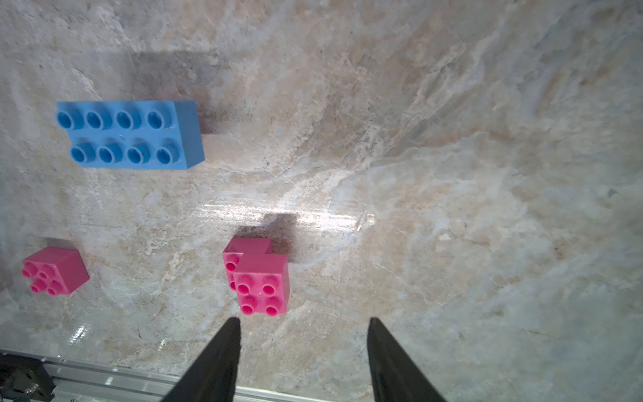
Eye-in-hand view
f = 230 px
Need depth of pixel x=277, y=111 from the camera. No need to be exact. Approx. 14 cm.
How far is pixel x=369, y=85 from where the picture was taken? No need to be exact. Approx. 13 cm.
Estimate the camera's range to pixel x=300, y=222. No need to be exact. Approx. 17 cm.
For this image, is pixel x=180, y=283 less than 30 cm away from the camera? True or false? True.
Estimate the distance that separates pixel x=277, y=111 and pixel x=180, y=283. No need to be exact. Approx. 17 cm.
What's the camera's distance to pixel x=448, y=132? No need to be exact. Approx. 13 cm.
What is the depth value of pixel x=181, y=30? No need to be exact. Approx. 13 cm.
